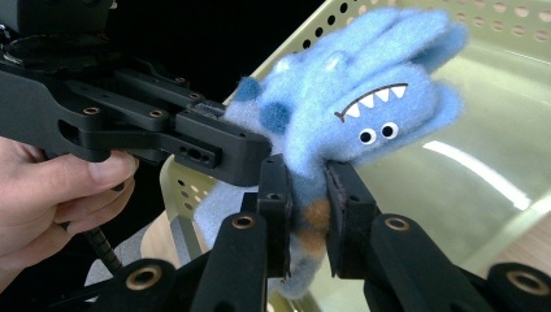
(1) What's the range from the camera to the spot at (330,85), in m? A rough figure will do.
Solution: Somewhere near 0.09 meters.
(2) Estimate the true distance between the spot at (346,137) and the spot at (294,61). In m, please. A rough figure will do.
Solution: Roughly 0.04 meters in a straight line.
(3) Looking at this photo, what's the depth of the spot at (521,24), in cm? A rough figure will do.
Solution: 20 centimeters.
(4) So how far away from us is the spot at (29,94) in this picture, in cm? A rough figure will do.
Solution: Estimated at 11 centimeters.
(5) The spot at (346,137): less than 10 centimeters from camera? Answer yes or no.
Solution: yes
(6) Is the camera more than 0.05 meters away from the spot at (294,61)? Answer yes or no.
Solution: yes
